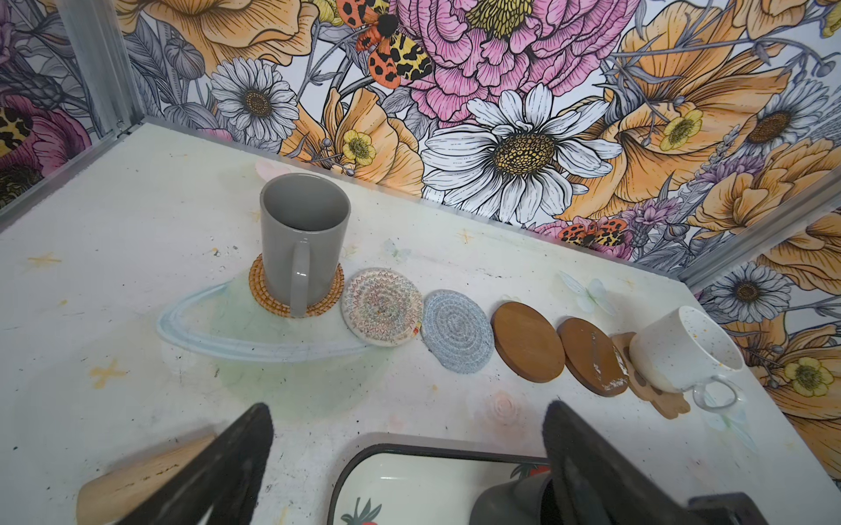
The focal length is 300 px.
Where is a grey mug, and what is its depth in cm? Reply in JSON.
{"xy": [305, 204], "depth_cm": 31.4}
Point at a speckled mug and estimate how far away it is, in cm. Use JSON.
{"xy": [684, 352], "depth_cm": 38.5}
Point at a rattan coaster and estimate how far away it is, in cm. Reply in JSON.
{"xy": [267, 301], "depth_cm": 32.4}
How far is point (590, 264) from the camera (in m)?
0.609
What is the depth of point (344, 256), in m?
0.406
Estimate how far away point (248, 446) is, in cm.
8.2
